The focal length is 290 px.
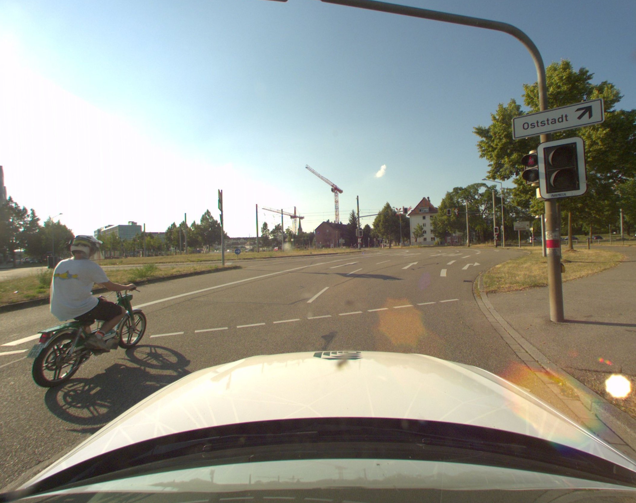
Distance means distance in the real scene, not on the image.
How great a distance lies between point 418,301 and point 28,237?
7252cm

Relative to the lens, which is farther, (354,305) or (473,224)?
(473,224)

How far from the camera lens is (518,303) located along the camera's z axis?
647 centimetres

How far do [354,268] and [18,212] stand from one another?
67.1 meters

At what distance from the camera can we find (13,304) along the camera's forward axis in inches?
314

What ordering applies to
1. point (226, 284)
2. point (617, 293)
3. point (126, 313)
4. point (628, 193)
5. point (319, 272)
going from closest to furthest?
1. point (126, 313)
2. point (617, 293)
3. point (226, 284)
4. point (319, 272)
5. point (628, 193)

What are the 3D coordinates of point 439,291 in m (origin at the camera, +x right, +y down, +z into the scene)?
(3.58, 1.17, 8.40)

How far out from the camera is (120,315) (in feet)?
14.0

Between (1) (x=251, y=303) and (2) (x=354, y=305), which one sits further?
(1) (x=251, y=303)

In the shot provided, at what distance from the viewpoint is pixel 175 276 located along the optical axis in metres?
14.2

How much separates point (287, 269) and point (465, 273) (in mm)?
9746

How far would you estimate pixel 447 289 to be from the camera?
28.5 feet

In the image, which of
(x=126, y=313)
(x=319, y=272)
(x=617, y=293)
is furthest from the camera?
(x=319, y=272)

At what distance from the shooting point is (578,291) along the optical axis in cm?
717

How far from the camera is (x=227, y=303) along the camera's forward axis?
7.83 meters

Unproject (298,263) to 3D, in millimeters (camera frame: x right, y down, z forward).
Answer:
(-1433, 889, 21854)

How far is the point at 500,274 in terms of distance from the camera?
1064 centimetres

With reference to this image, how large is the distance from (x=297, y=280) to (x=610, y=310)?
9388mm

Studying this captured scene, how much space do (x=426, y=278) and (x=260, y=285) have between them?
6.49m

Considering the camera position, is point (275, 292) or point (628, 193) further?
point (628, 193)

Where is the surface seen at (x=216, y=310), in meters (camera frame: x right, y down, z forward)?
(-2.40, 1.36, 7.05)

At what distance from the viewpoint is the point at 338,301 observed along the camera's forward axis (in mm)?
7581

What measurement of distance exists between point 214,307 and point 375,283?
565 centimetres
